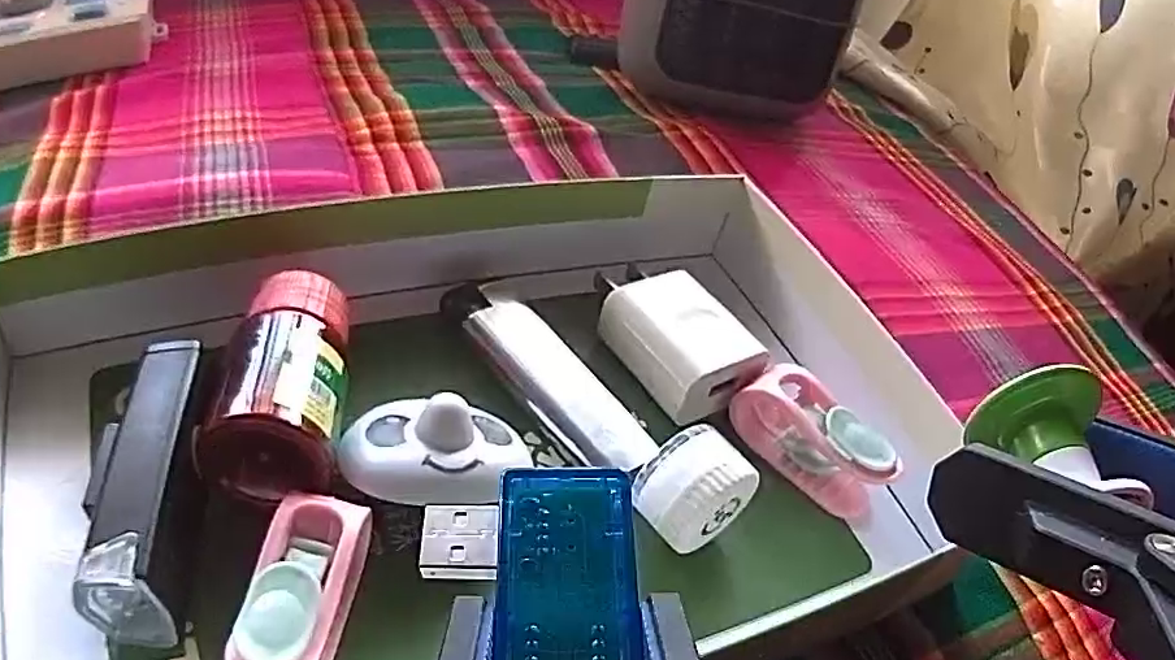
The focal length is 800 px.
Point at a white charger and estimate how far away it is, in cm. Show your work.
Location: (683, 338)
Endpoints: (631, 282), (728, 394)
Size in pixels = sqrt((728 - 631)**2 + (394 - 282)**2) = 148 px
True size ~ 4.2 cm
Distance = focal length * true size / size in pixels = 800 * 4.2 / 148 = 22.7 cm
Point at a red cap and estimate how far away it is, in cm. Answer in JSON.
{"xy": [303, 296], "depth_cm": 18.7}
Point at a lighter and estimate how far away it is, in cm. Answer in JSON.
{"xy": [542, 377], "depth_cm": 21.0}
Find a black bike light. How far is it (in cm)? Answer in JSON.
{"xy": [144, 493], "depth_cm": 14.5}
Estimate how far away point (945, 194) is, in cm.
38.9
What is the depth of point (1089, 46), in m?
0.45
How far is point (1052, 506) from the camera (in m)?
0.12
